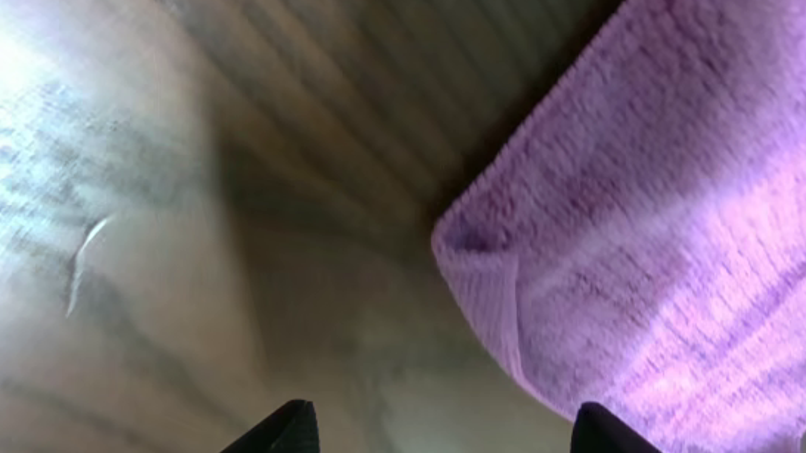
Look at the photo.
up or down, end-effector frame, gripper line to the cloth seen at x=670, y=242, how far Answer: up: 0.4 inches
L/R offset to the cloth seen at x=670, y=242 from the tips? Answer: right: 2.9 inches
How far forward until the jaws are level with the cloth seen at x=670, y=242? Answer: about 2.6 inches
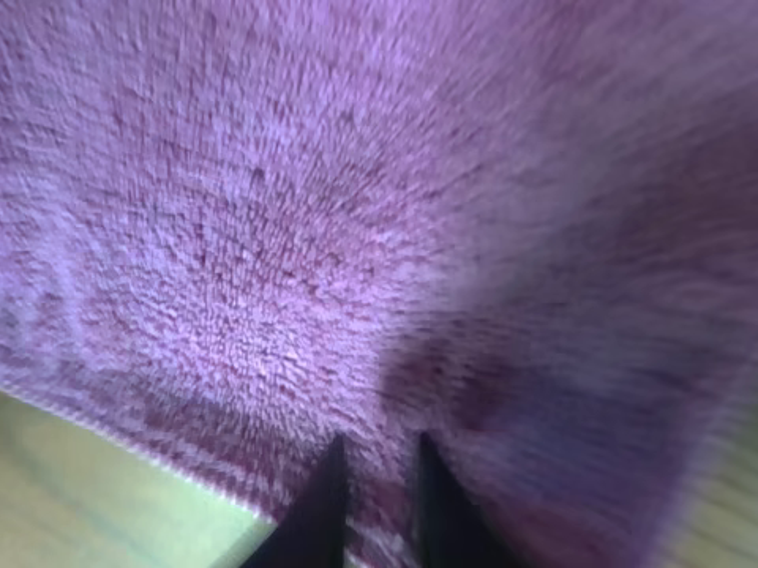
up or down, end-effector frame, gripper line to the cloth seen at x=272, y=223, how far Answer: up: 1.6 inches
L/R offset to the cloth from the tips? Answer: left: 0.7 inches
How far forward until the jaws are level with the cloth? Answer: about 0.7 inches
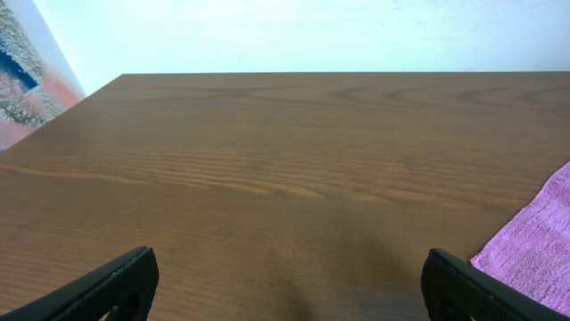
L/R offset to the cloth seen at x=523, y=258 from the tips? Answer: right: 8.1 inches
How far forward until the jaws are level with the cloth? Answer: about 4.6 inches
